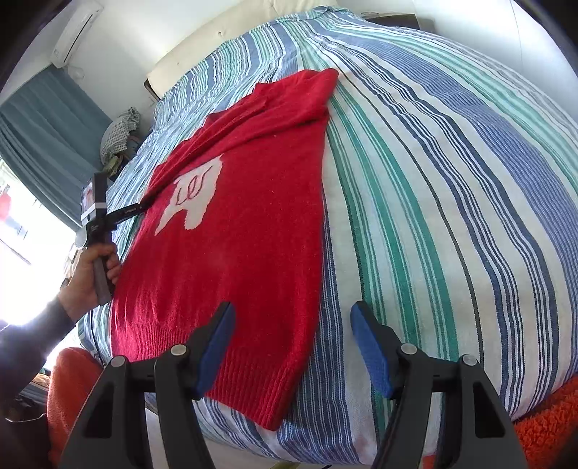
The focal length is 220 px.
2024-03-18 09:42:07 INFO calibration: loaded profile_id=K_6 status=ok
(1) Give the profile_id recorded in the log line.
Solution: K_6
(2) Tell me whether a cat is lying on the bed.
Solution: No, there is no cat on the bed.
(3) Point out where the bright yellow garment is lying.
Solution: The garment lying on the bed is red, not yellow.
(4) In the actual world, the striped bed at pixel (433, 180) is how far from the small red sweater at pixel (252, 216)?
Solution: 5.6 inches
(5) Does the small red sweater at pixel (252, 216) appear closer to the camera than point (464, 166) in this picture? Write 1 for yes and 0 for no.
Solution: 0
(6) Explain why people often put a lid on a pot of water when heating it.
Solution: A lid traps heat and steam, so the water boils sooner.
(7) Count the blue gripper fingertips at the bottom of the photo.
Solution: Two fingertips.
